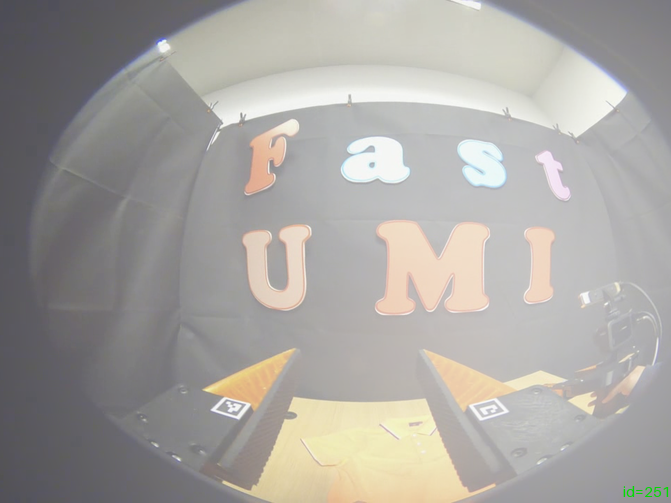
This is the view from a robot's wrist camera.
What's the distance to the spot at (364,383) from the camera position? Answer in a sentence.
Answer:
The spot at (364,383) appears at a camera distance of 616 mm.
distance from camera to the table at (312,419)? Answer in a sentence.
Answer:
The depth of the table at (312,419) is 504 mm.
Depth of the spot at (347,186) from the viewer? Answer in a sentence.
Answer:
The camera depth at the spot at (347,186) is 722 mm.
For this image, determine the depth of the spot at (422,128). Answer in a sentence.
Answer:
The z-distance from the camera to the spot at (422,128) is 726 mm.
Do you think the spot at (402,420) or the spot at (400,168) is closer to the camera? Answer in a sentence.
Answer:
Of the spot at (400,168) and the spot at (402,420), the one nearer the lens is the spot at (402,420).
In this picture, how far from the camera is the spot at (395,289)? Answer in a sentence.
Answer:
The camera's distance to the spot at (395,289) comes out to 629 mm.
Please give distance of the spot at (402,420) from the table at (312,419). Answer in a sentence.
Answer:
The distance from the spot at (402,420) to the table at (312,419) is 276 mm.
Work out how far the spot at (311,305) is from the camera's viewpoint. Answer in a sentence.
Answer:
The camera is separated from the spot at (311,305) by 673 mm.
